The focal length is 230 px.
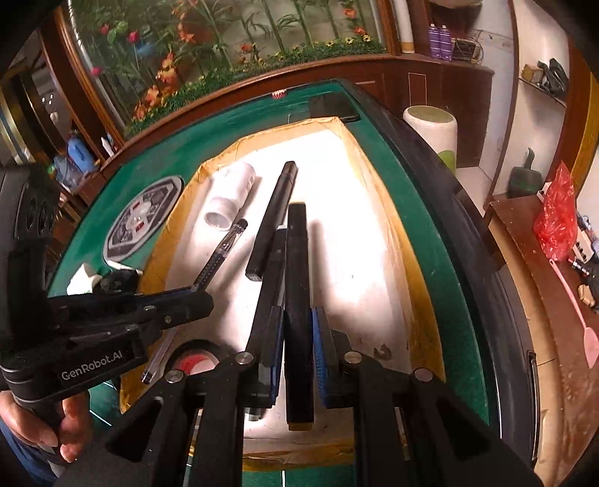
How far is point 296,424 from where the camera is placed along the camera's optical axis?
0.087 metres

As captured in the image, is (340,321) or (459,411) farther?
(340,321)

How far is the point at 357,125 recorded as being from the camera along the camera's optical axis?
29.6 centimetres

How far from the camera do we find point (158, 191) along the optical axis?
345mm

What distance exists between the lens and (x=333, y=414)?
105mm

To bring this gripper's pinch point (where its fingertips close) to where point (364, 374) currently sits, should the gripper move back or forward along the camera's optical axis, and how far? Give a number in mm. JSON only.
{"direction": "back", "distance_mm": 61}

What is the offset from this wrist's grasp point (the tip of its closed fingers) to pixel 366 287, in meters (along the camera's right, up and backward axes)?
(0.044, 0.013, -0.017)

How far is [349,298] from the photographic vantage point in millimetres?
146

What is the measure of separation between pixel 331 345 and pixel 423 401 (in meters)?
0.044

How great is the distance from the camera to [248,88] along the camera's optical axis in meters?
0.985

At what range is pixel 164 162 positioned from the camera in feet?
1.456

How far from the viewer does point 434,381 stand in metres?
0.060

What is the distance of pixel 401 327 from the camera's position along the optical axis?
0.405 feet

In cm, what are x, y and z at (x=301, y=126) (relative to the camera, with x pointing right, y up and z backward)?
(0.4, 14.5, -23.7)

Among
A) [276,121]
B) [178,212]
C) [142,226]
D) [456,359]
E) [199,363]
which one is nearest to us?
[456,359]

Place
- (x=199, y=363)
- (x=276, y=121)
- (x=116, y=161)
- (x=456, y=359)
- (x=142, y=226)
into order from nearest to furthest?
(x=456, y=359)
(x=199, y=363)
(x=142, y=226)
(x=276, y=121)
(x=116, y=161)

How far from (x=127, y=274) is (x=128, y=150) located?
1537 millimetres

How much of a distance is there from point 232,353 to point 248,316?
3.0 cm

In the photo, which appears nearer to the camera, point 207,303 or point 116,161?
point 207,303

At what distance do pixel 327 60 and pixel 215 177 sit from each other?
3.662 ft

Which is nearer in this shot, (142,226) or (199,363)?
(199,363)

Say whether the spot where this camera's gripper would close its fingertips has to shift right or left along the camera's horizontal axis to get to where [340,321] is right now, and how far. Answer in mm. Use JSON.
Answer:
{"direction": "right", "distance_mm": 25}

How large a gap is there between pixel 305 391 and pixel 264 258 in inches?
4.11

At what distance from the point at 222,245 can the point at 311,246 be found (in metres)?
0.068

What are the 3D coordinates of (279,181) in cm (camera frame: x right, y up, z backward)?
(-1.9, 7.2, -22.7)

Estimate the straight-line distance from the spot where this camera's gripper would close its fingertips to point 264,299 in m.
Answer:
0.029

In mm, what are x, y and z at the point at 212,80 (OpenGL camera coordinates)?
(-494, 986, -983)
